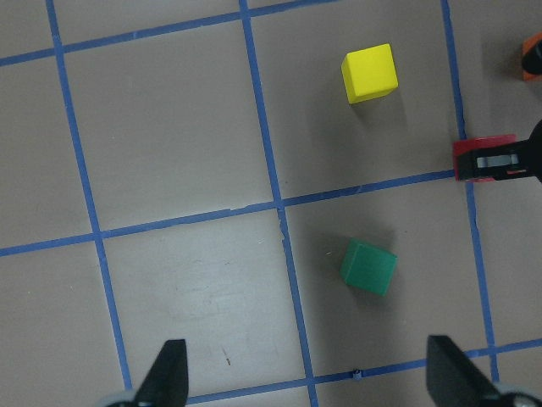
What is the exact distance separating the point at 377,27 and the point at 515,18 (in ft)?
0.558

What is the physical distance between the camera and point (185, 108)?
49.6 cm

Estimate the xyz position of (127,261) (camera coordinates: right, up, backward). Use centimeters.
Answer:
(-19.0, -7.4, -51.2)

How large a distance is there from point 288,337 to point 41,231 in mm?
351

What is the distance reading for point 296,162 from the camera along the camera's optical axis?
49.9 cm

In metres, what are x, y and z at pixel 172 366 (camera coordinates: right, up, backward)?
(-0.032, -0.052, -0.126)

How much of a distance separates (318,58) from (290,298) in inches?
12.06

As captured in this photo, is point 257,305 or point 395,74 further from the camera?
point 257,305

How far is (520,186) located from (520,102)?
0.106 m

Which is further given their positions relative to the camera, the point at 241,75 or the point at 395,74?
the point at 241,75

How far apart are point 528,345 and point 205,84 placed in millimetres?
537

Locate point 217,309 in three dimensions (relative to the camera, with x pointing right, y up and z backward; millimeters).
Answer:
(-73, -136, -515)

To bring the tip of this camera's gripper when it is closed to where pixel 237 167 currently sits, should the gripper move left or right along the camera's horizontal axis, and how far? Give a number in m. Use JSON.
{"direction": "left", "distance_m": 0.058}

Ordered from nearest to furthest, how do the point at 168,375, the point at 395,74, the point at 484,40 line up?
the point at 168,375, the point at 395,74, the point at 484,40

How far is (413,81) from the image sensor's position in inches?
19.23

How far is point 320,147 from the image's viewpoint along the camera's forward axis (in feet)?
1.629

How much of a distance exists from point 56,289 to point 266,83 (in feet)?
1.255

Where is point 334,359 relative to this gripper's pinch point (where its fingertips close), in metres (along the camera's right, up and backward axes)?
(0.069, -0.145, -0.357)

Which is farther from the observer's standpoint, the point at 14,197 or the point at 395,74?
the point at 14,197

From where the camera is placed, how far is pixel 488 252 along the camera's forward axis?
0.503 m

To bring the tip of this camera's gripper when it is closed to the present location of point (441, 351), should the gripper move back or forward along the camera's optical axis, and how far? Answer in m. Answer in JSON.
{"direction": "back", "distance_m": 0.029}

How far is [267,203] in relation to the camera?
19.80 inches

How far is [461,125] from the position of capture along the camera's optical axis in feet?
1.613

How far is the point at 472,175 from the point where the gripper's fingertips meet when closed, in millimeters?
345

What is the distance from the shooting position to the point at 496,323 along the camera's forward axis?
0.510 meters

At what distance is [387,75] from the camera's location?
440mm

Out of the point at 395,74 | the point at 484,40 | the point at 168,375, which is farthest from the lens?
the point at 484,40
